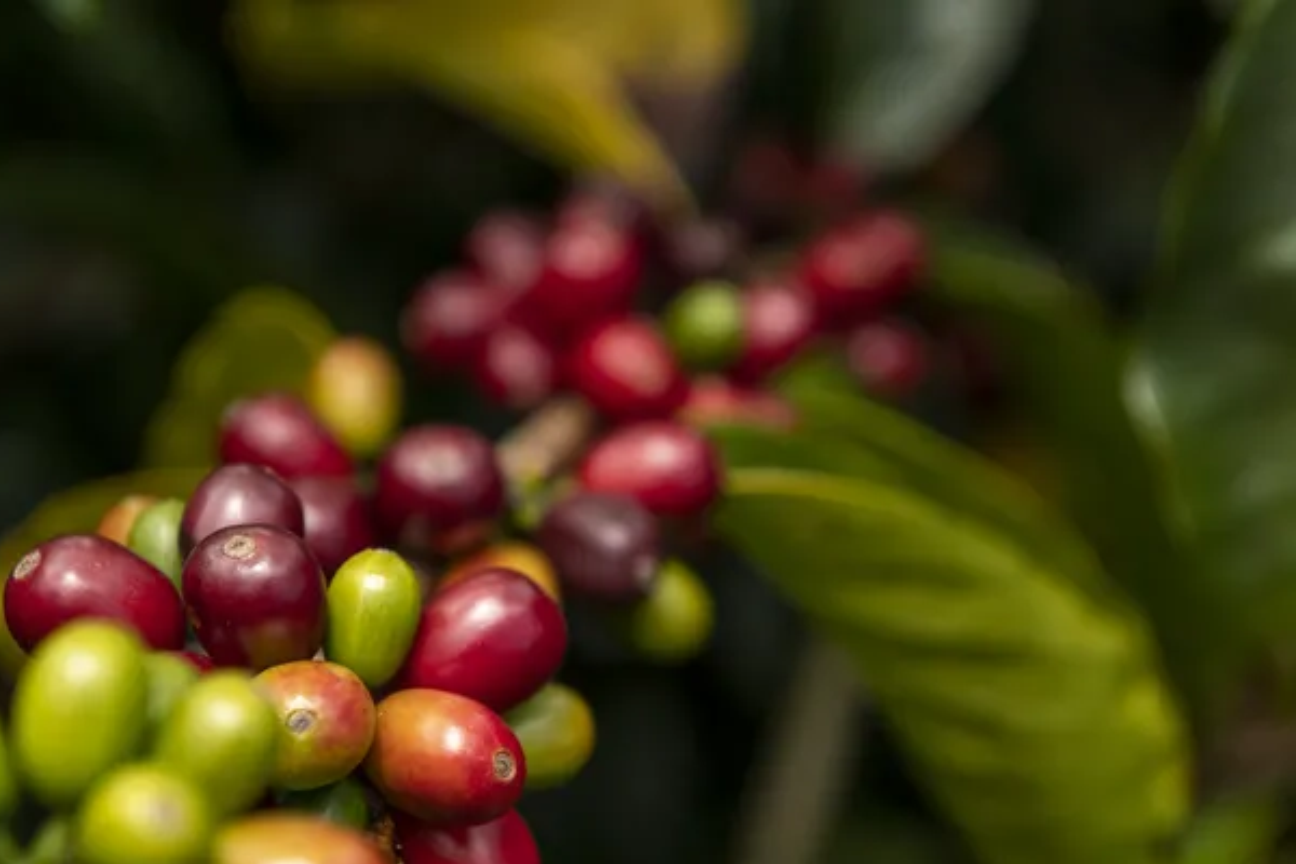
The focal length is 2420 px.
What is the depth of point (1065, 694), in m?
0.266
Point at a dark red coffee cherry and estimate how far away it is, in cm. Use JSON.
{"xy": [89, 592], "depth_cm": 19.3}
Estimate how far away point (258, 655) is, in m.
0.194
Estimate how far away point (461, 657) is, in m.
0.202
